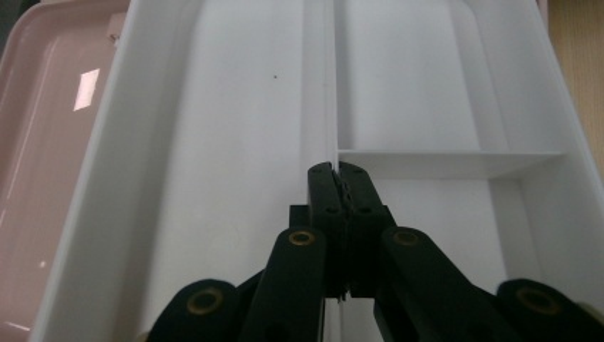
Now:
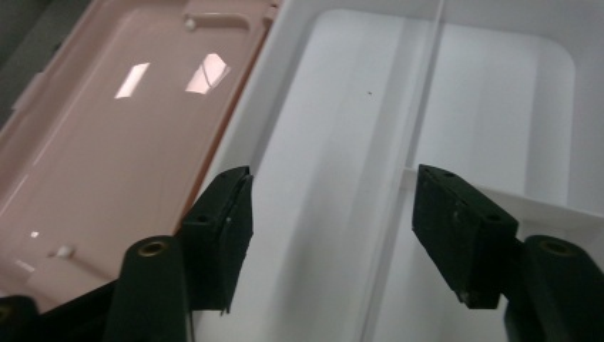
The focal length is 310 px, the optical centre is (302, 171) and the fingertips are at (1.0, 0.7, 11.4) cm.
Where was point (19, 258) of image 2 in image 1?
[11, 321]
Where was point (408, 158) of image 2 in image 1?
[341, 140]
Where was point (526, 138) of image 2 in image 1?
[461, 92]
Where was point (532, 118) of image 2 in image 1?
[462, 71]
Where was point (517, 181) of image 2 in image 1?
[470, 137]
